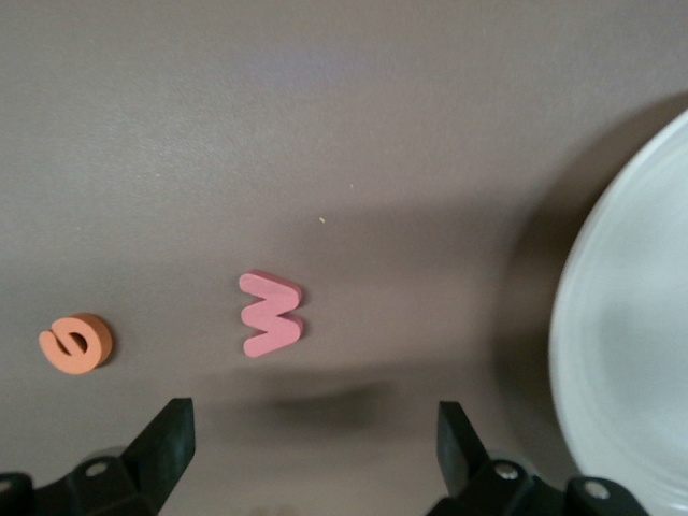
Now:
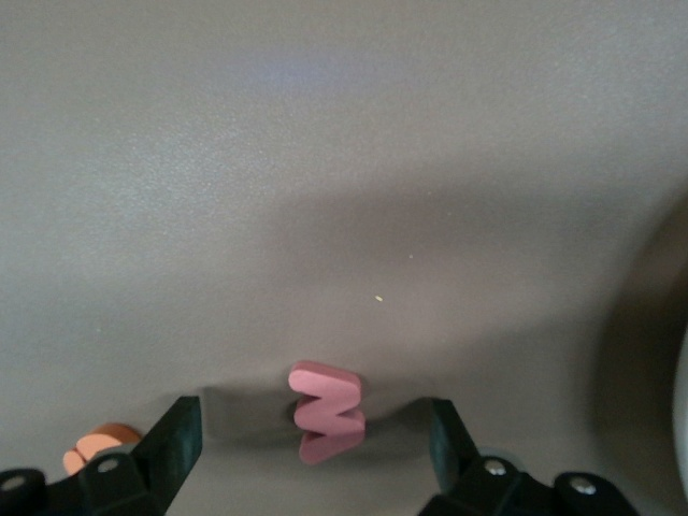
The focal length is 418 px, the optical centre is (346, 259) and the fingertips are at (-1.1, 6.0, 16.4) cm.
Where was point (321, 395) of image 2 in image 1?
[266, 297]
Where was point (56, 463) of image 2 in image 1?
[33, 345]
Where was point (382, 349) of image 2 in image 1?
[321, 264]
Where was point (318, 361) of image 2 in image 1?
[266, 271]
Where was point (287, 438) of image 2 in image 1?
[234, 331]
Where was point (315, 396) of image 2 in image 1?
[260, 297]
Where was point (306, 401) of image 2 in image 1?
[252, 301]
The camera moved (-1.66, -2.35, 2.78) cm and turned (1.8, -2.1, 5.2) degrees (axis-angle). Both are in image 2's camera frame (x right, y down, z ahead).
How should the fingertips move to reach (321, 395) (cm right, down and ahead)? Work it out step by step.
Same point in image 1: (266, 297)
Lens distortion: small
With the camera's turn undone = (266, 297) rotated by (-1.8, 2.1, -5.2) degrees = (286, 316)
Disparity in y = 316 - 395 = -79 px
Pixels from centre = 316 - 259 = 57 px
Depth = (focal length · move down - pixels from centre · move ahead) / disparity = (418 · (-2.35) - 57 · 2.78) / (-79) = (-982.3 - 158.46) / (-79) = -1140.76 / (-79) = 14.4 cm
Right of the camera = (x - centre x) · depth / focal length = (321 - 346) · 14.4 / 418 = -0.9 cm
Down from the camera = (y - centre y) · depth / focal length = (395 - 259) · 14.4 / 418 = 4.7 cm
Offset = (right, down, depth) - fingertips = (-0.9, 4.7, 14.4) - (-1.1, 6.0, 16.4) = (0.2, -1.3, -2.0) cm
Would the fingertips close on that exact spot? maybe
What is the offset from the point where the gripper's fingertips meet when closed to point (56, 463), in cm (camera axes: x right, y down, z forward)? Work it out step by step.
Same point in image 1: (33, 345)
Lens distortion: small
With the camera's turn undone = (33, 345) rotated by (-1.8, 2.1, -5.2) degrees = (63, 383)
Disparity in y = 383 - 463 = -80 px
Pixels from centre = 383 - 259 = 124 px
Depth = (focal length · move down - pixels from centre · move ahead) / disparity = (418 · (-2.35) - 124 · 2.78) / (-80) = (-982.3 - 344.72) / (-80) = -1327.02 / (-80) = 16.6 cm
Right of the camera ≈ -11.7 cm
Down from the camera ≈ 8.2 cm
Offset = (right, down, depth) - fingertips = (-11.7, 8.2, 16.6) - (-1.1, 6.0, 16.4) = (-10.6, 2.2, 0.2) cm
Would the fingertips close on that exact spot? no
